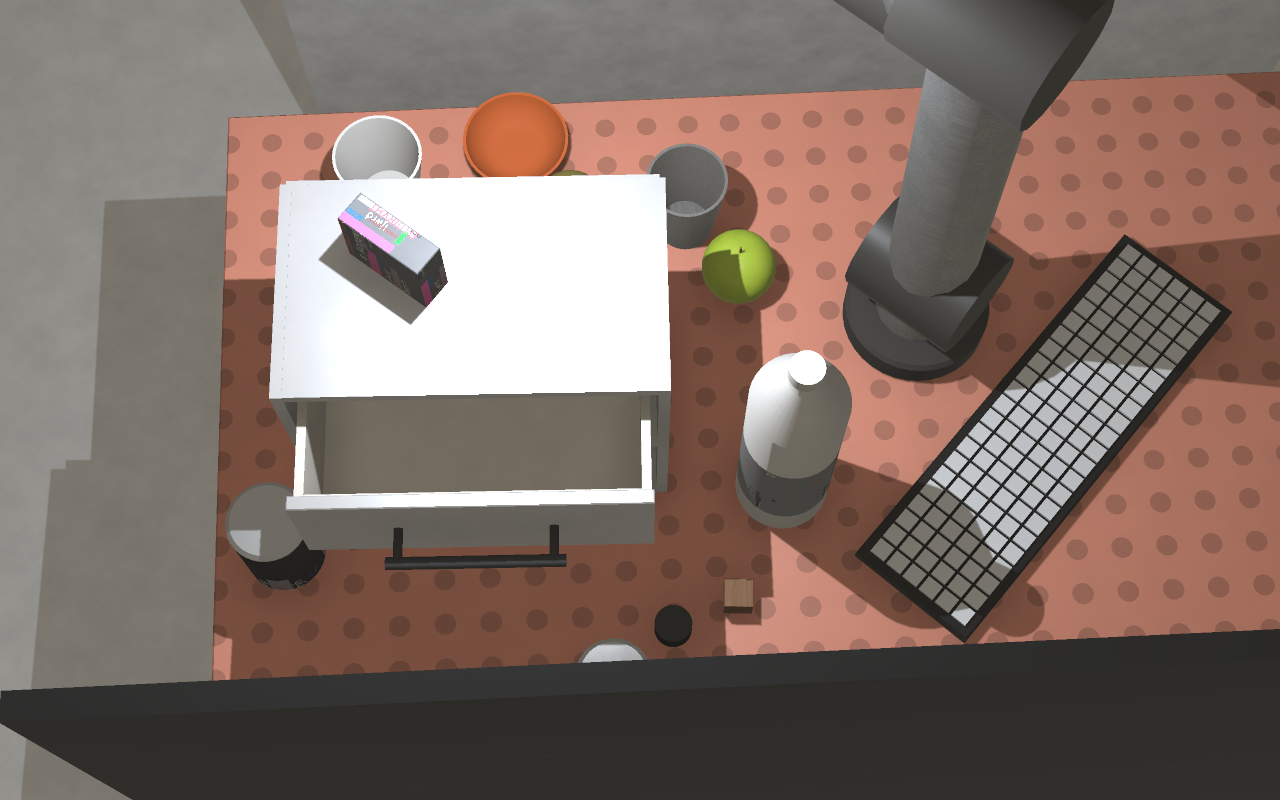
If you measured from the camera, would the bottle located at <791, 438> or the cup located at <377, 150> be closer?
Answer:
the bottle
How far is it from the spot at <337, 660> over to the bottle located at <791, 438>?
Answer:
~0.49m
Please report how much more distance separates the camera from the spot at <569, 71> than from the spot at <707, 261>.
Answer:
~0.75m
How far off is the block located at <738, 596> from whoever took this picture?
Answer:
~1.75m
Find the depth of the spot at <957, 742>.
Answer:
~1.43m
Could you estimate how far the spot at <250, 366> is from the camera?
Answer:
~1.86m
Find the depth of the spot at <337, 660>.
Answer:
~1.76m
